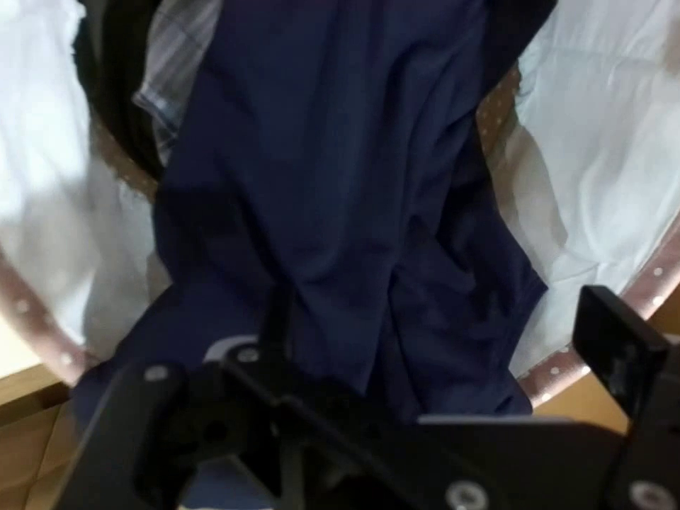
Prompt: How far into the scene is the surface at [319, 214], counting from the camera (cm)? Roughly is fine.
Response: Approximately 28 centimetres

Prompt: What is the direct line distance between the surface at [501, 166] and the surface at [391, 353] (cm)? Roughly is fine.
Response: Approximately 21 centimetres

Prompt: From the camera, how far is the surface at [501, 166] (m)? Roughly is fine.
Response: Approximately 0.42 metres

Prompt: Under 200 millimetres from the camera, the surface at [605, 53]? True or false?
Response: False

